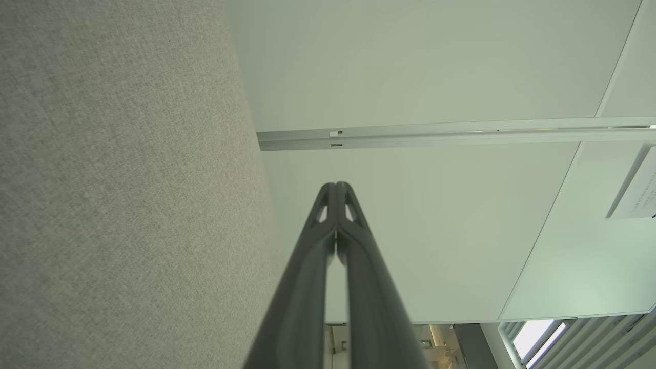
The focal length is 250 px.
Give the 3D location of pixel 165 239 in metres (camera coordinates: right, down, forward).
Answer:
(-0.131, 0.053, 0.194)

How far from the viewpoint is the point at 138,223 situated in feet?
0.56

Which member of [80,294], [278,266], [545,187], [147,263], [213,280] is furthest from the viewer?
[545,187]

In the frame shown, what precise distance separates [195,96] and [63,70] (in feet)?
0.39

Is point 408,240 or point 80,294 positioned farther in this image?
point 408,240

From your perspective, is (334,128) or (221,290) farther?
(334,128)

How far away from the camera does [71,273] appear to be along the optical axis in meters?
0.13

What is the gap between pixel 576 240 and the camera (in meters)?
0.93

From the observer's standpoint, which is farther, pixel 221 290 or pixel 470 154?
pixel 470 154

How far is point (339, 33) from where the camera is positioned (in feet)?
2.09

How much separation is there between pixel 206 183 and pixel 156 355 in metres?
0.15

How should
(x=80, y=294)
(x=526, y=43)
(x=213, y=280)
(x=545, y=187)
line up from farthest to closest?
(x=545, y=187), (x=526, y=43), (x=213, y=280), (x=80, y=294)

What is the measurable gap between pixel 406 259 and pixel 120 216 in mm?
1030

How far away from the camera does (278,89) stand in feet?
2.32

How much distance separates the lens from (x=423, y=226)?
938 mm

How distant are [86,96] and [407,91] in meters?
0.70

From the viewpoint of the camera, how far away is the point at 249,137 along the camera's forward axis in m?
0.39

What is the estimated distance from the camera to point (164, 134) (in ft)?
0.65

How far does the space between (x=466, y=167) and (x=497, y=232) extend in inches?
13.46

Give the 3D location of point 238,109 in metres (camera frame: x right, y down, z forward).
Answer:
(-0.128, -0.090, 0.350)

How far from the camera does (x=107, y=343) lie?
0.14m

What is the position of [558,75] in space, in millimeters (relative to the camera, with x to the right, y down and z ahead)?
(641, -274, 671)

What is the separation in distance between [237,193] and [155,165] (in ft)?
0.47
